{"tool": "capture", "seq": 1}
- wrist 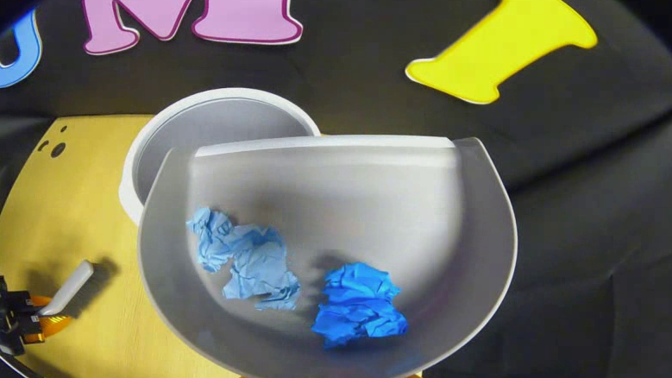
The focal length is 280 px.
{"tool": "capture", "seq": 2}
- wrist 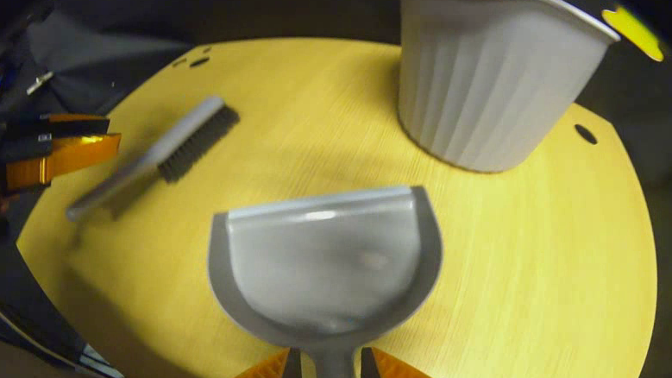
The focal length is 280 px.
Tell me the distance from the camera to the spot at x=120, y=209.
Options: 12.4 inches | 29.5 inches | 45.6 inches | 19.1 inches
12.4 inches
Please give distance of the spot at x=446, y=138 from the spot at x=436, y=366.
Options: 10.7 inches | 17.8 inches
10.7 inches
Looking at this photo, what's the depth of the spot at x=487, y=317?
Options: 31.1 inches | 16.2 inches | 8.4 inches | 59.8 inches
8.4 inches
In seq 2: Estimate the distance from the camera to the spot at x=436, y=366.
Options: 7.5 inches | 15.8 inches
7.5 inches
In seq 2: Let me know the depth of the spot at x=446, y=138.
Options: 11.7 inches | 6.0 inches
11.7 inches
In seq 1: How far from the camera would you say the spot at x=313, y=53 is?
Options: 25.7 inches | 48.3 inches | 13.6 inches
13.6 inches
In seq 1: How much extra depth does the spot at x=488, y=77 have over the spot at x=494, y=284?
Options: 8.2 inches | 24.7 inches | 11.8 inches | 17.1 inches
8.2 inches
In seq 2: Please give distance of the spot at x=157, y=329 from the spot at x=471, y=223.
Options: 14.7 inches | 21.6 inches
14.7 inches
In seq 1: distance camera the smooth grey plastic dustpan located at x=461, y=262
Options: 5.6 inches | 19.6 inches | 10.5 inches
5.6 inches
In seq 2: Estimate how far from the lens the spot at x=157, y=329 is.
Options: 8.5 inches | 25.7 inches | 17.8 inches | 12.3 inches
8.5 inches
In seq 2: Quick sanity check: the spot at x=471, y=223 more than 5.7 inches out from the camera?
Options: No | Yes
Yes
